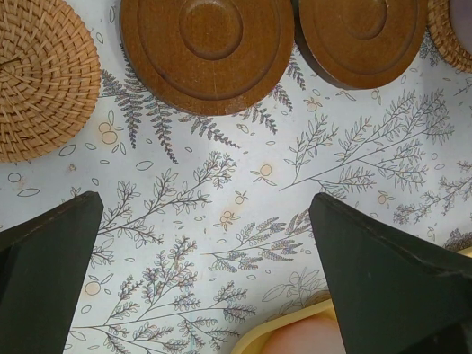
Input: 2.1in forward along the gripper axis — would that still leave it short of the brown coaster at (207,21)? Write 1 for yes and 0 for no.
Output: 1
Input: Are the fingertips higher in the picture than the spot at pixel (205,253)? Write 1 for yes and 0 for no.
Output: 1
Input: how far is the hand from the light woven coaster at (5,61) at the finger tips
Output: roughly 5.0in
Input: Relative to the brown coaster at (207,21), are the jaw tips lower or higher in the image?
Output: lower
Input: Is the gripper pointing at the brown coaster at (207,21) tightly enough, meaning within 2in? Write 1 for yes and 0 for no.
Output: 1
